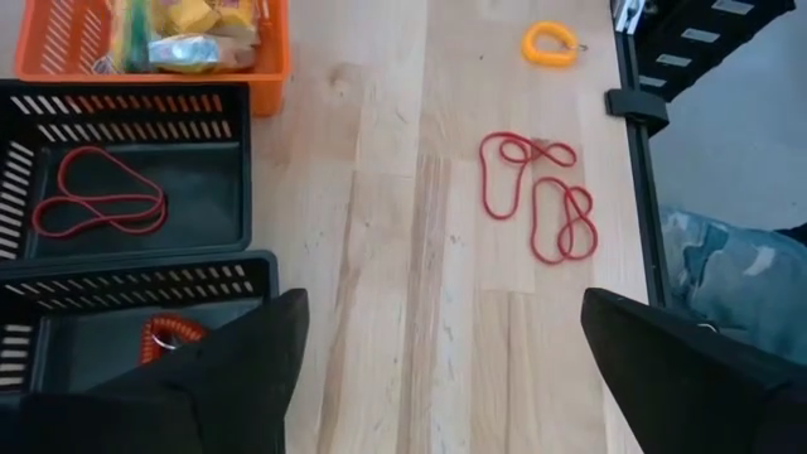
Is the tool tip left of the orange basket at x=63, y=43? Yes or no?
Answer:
No.
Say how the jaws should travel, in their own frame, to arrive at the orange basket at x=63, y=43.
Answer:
9.1 inches to the left; 3.2 inches up; 7.4 inches forward.
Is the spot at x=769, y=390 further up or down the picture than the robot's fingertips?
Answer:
Down.
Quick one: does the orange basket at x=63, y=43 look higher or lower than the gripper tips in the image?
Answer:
Higher.
